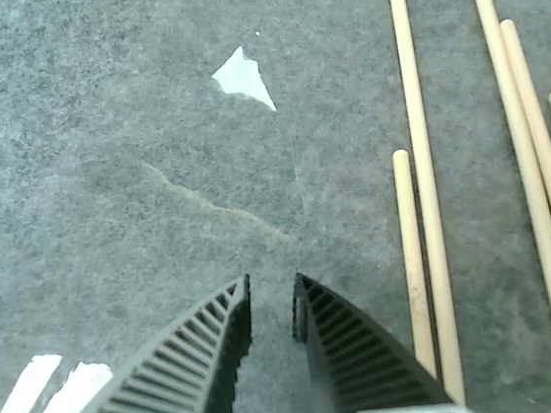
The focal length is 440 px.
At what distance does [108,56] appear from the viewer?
187mm

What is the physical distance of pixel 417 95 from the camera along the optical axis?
0.559 feet

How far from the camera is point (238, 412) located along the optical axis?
14.4cm

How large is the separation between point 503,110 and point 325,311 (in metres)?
0.112

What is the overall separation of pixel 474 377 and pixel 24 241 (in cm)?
16.4

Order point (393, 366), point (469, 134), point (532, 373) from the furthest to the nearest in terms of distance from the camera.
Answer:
point (469, 134) → point (532, 373) → point (393, 366)

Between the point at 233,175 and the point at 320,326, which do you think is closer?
the point at 320,326

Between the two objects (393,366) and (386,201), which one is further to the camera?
(386,201)

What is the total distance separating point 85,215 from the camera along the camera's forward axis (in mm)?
168

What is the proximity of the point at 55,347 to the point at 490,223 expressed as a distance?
158 mm

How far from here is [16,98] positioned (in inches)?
7.26

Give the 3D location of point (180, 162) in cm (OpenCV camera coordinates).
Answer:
(-3.6, -1.7, 17.2)

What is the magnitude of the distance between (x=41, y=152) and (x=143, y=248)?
58 mm

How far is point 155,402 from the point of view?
0.084 metres

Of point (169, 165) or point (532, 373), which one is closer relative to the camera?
point (532, 373)

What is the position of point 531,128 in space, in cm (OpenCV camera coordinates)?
(9.5, -2.9, 16.3)

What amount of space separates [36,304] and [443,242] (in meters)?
0.144

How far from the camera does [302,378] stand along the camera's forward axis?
0.479 feet

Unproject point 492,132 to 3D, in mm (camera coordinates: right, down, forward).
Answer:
(82, -28, 167)

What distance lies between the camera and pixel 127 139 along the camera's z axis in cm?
17.6

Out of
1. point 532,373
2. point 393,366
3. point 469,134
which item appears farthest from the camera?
point 469,134

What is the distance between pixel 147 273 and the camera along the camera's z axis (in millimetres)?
160

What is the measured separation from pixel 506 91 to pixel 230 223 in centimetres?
11.5
